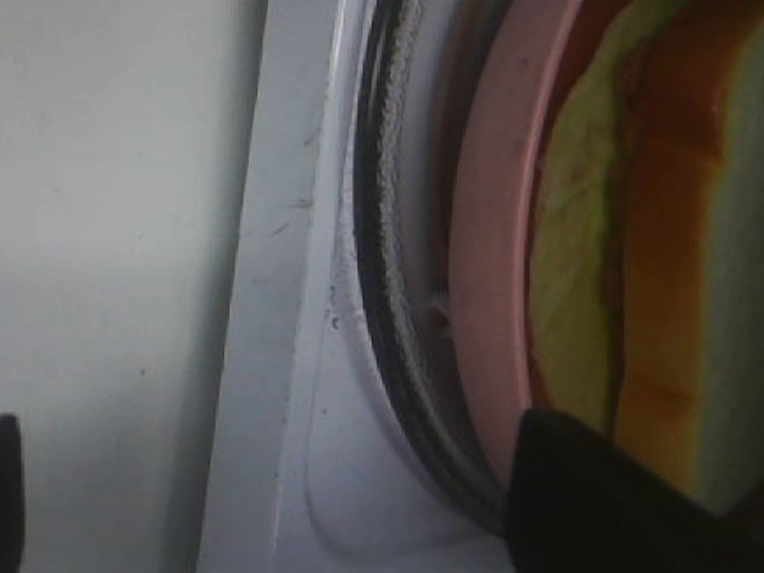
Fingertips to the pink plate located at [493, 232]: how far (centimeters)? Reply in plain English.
Straight-line range from the fingertips to the pink plate located at [493, 232]: 9.2 centimeters.
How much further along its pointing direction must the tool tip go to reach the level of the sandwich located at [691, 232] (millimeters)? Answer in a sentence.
The approach depth from the fingertips to the sandwich located at [691, 232] is about 89 millimeters.
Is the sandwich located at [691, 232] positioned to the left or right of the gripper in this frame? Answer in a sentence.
To center on the sandwich located at [691, 232], the arm must translate right.
